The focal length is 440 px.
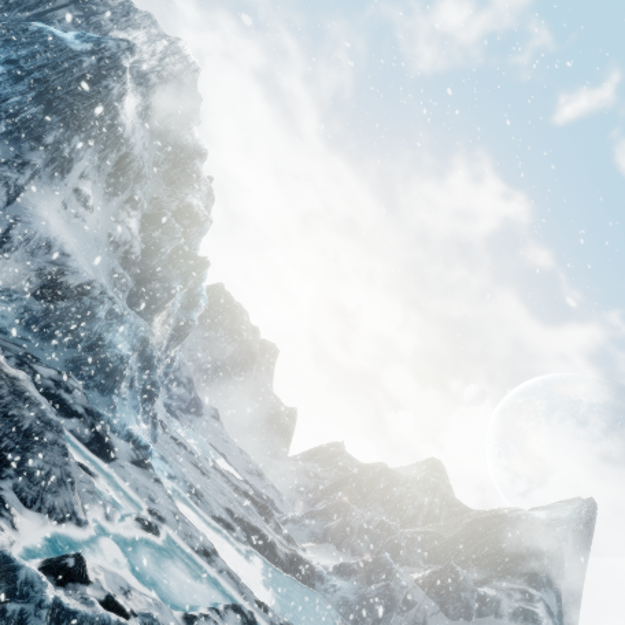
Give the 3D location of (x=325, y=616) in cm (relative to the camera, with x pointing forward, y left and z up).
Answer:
(3107, -104, -2221)

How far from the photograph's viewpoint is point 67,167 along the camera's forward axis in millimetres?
34801

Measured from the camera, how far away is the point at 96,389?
24749mm

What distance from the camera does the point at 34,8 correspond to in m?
40.0

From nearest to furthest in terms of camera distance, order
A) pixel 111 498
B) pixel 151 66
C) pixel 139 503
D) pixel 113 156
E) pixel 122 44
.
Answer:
pixel 111 498
pixel 139 503
pixel 122 44
pixel 113 156
pixel 151 66

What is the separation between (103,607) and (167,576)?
20.5 feet

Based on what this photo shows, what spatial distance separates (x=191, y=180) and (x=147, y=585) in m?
46.8

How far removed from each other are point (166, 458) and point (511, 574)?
4639cm

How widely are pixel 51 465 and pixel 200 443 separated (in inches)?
2034

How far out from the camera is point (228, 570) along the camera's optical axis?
19.4 m

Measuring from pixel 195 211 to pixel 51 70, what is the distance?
62.3 feet

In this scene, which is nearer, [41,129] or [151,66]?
[41,129]

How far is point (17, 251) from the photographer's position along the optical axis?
26.2 metres

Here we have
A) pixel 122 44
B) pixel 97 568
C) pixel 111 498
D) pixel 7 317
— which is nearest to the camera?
pixel 97 568

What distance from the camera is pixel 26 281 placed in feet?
85.6

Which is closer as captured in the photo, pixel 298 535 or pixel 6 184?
pixel 6 184

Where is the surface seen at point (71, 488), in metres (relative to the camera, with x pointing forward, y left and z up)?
(13.24, 6.87, -5.13)

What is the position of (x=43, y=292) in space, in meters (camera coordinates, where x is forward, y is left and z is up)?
(26.26, 14.85, 1.01)

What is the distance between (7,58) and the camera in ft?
102

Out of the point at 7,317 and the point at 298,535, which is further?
the point at 298,535

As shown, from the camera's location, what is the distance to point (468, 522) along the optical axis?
61.0 metres

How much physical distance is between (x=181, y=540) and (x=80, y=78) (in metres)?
32.4

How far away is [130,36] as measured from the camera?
46488mm
